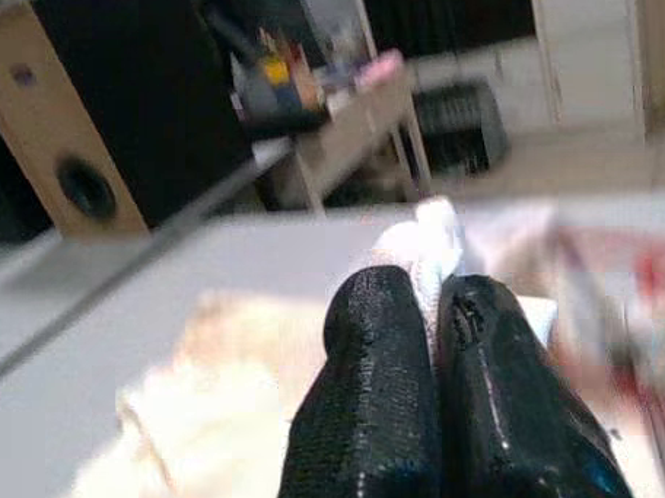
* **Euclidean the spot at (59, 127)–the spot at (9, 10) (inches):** 6.2
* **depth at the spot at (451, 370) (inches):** 2.9
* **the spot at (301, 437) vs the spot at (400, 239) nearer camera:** spot at (301, 437)
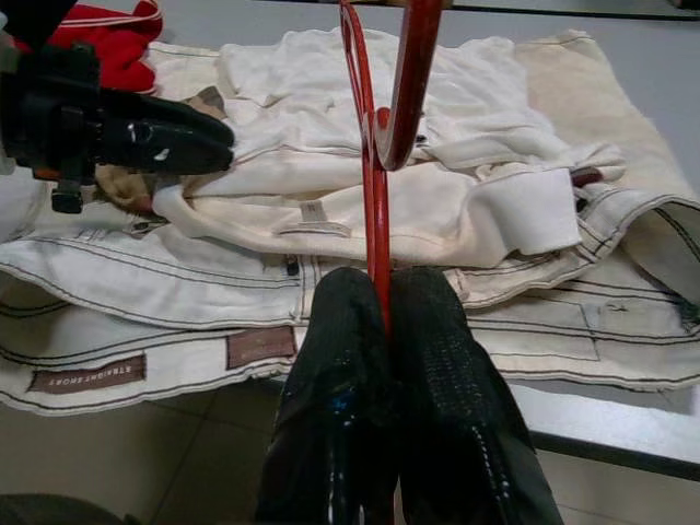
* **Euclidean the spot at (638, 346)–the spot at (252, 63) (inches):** 17.7
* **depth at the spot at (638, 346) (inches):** 8.8
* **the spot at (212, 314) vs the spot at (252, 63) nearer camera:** spot at (212, 314)
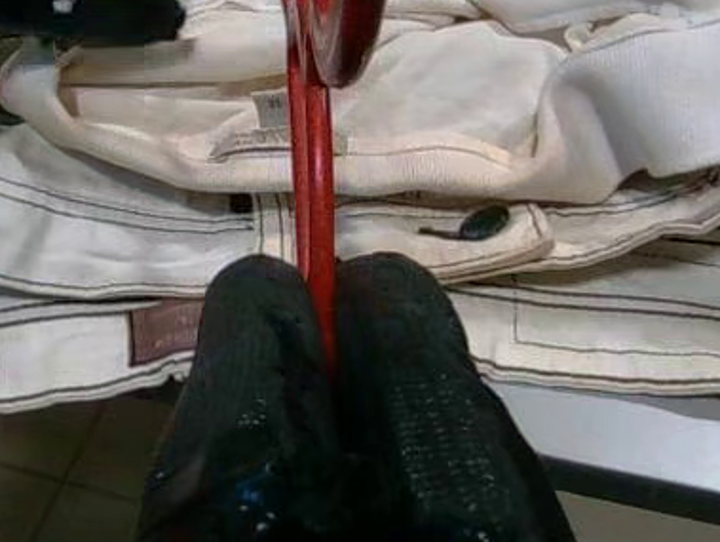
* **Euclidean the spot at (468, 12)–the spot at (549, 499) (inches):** 10.7
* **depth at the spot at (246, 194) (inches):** 9.9
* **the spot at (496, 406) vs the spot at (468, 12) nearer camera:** spot at (496, 406)
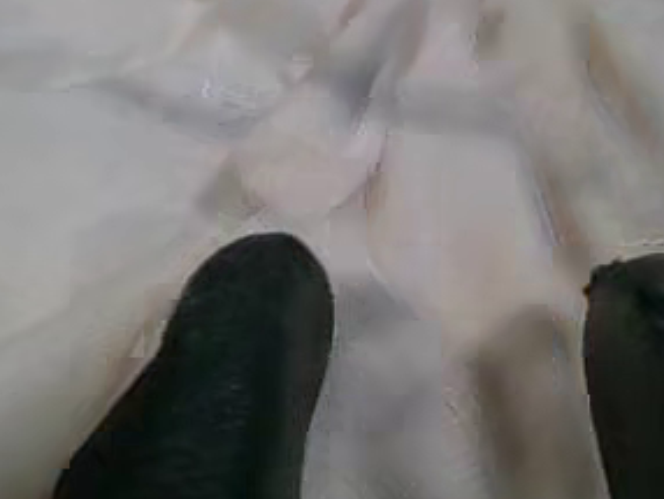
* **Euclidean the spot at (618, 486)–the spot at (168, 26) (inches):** 5.3
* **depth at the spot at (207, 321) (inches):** 3.1
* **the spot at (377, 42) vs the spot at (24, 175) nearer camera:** spot at (24, 175)
